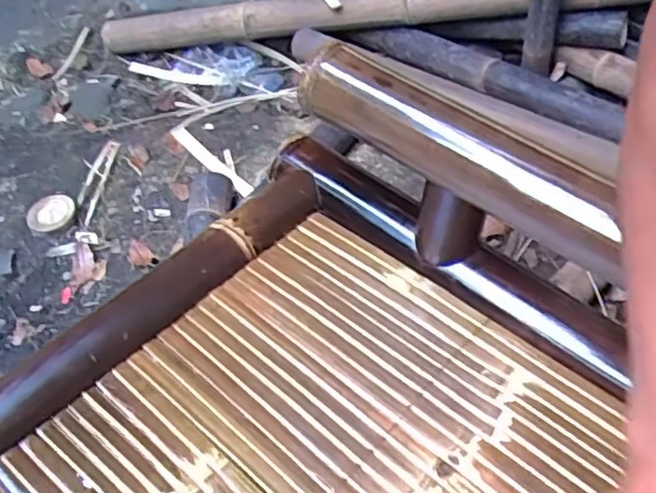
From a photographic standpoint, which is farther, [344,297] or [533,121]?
[533,121]

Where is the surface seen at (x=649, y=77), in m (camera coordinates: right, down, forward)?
(0.165, -0.086, 0.349)

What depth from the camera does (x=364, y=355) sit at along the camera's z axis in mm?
668

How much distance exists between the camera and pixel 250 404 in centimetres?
62.1

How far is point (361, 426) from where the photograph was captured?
0.613 m

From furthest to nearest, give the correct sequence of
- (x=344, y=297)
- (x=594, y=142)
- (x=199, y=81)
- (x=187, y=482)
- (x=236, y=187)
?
(x=199, y=81)
(x=236, y=187)
(x=594, y=142)
(x=344, y=297)
(x=187, y=482)

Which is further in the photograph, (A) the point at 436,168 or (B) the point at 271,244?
(B) the point at 271,244

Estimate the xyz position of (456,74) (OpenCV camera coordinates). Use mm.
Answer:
(247, -330, 1300)

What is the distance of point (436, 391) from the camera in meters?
0.642

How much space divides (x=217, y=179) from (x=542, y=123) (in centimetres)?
56.2

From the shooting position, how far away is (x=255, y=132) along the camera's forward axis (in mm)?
1363

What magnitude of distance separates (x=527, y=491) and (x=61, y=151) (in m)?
1.114

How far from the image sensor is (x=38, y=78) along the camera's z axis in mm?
1560

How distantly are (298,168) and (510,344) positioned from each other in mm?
311

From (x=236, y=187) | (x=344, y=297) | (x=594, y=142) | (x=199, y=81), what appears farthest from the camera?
(x=199, y=81)

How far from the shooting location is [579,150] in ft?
3.411

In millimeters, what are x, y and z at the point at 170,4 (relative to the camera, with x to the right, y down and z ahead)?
(-374, -574, 1592)

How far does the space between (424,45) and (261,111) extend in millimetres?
366

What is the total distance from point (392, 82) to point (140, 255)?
704 millimetres

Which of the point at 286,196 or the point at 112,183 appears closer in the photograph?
the point at 286,196

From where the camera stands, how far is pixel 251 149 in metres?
1.330

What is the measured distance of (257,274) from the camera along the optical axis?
72.1cm

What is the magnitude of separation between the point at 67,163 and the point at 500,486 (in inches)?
41.96
